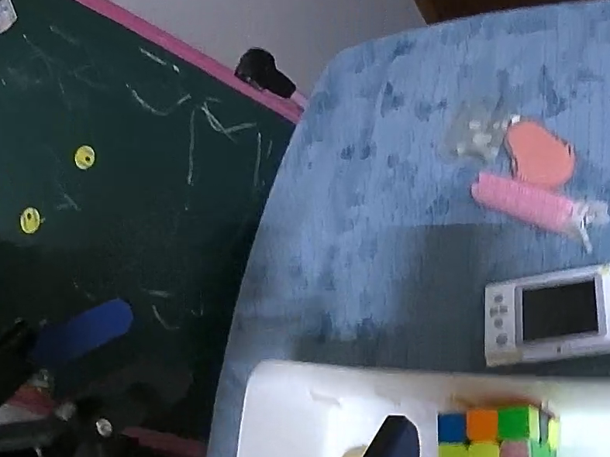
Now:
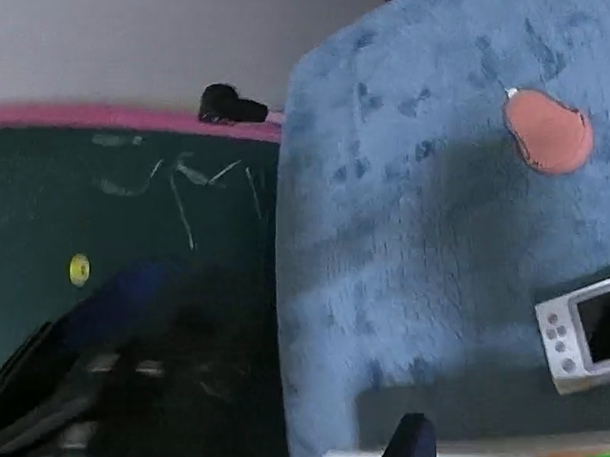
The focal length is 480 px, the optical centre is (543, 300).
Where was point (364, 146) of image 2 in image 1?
[376, 134]
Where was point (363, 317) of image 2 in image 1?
[329, 275]
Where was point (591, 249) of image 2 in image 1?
[546, 254]
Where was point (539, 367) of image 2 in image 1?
[474, 339]
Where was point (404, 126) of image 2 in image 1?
[416, 126]
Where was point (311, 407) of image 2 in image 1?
[252, 347]
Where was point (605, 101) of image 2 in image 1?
[590, 142]
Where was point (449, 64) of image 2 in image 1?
[470, 86]
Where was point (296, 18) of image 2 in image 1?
[339, 25]
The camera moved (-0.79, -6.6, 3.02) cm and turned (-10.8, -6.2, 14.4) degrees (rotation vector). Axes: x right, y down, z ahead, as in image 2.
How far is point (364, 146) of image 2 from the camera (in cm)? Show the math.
Same point in image 1: (376, 134)
Lens distortion: too large to triangulate
Estimated depth ≈ 37.4 cm
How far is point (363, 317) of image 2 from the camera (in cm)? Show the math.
Same point in image 1: (329, 275)
Lens distortion: too large to triangulate
Estimated depth ≈ 35.8 cm
